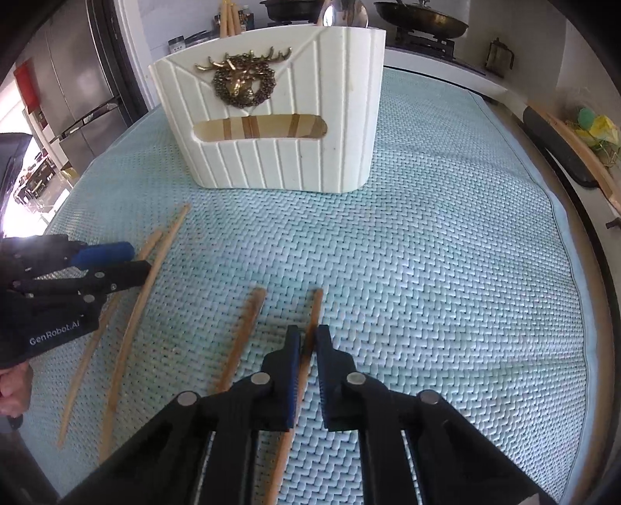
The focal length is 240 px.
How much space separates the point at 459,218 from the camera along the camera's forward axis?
16.4 centimetres

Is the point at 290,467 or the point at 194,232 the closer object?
the point at 290,467

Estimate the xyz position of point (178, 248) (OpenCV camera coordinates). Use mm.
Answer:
(-98, -15, 163)

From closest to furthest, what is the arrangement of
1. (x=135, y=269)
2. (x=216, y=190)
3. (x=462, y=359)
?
(x=462, y=359) < (x=135, y=269) < (x=216, y=190)

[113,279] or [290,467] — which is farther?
[113,279]

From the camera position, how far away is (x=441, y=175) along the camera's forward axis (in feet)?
0.626

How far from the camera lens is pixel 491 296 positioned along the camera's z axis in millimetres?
130

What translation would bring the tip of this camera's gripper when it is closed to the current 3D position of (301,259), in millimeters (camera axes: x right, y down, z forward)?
(-4, -42, 22)

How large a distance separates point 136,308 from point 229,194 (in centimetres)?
11.9

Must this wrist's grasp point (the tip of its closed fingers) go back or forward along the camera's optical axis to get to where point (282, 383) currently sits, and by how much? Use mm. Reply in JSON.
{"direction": "back", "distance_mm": 57}

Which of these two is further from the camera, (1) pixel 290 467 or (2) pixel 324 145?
(2) pixel 324 145

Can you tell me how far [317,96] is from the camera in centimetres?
11.0

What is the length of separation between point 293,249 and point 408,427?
12.2 cm

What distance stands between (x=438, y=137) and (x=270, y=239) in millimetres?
246

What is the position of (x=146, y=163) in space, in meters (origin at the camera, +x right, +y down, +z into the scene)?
(-0.212, -0.139, 0.240)

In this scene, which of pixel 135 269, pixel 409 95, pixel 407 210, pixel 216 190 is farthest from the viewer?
pixel 409 95

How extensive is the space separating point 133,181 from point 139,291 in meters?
0.171

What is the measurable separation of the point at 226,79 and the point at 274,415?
16.3 centimetres

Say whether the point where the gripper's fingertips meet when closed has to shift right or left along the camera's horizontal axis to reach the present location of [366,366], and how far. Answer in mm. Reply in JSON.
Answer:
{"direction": "right", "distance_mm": 31}

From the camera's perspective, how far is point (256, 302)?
13.7 centimetres

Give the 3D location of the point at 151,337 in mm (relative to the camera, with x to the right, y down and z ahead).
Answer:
(-102, 45, 128)

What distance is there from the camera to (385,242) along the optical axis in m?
0.154

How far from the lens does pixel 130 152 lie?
0.268 metres

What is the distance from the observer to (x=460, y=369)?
0.363ft

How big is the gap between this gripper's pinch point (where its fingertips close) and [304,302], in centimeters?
1.9

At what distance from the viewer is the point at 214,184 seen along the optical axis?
0.185 m

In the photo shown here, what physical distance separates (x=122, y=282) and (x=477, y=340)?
23.4 centimetres
